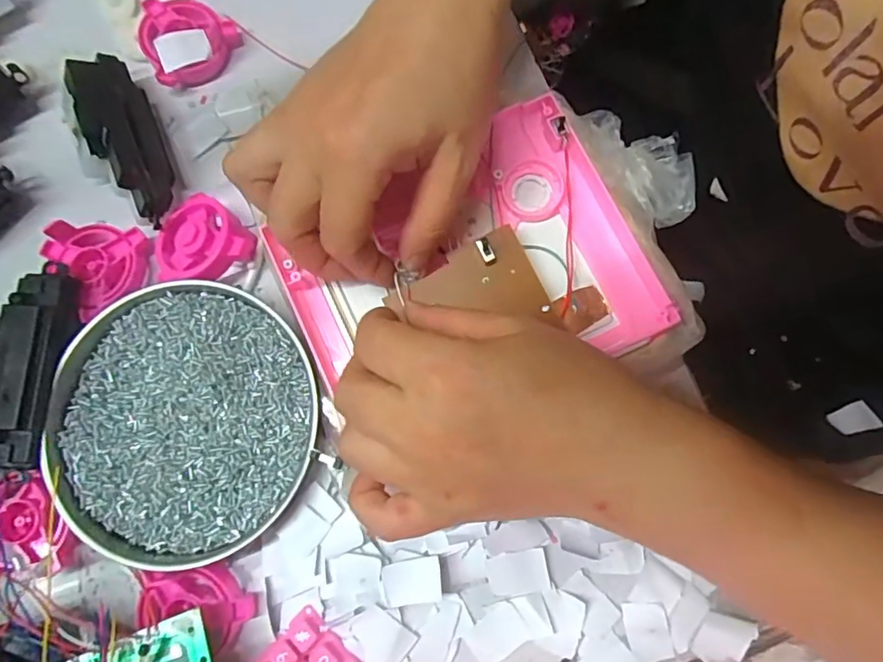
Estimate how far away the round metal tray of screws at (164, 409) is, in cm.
27.6
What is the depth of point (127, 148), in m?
0.289
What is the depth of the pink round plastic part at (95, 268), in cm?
29.6
